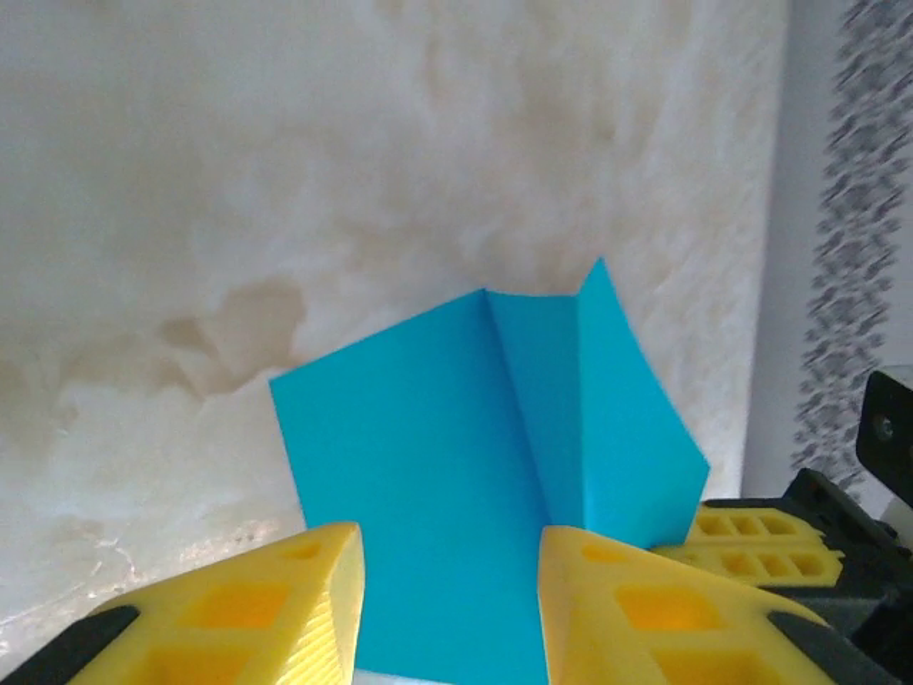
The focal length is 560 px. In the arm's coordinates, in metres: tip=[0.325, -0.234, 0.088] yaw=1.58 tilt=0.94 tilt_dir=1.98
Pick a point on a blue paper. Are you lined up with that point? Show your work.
Blue paper: at (500, 417)
Where the gripper would land, going straight down: (215, 457)
Gap right in the picture ≈ 0.111 m
Gap up in the picture ≈ -0.010 m (measured parallel to the ground, though from here the point appears above the landing spot)
Picture right, in the arm's axes = (cos(yaw), sin(yaw)) = (cos(1.58), sin(1.58)) = (-0.009, 1.000)
Picture up, in the arm's axes = (-sin(yaw), cos(yaw)) = (-1.000, -0.009)
Move = gap right × picture right + gap up × picture up = 0.111 × (-0.009, 1.000) + (-0.010) × (-1.000, -0.009) = (0.009, 0.111) m
Target = tip + move = (0.325, -0.234) + (0.009, 0.111) = (0.334, -0.123) m
Length of the move = √(0.009² + 0.111²) = 0.111 m
Lined up (within 0.02 m)? 0.111 ≥ 0.02, so no
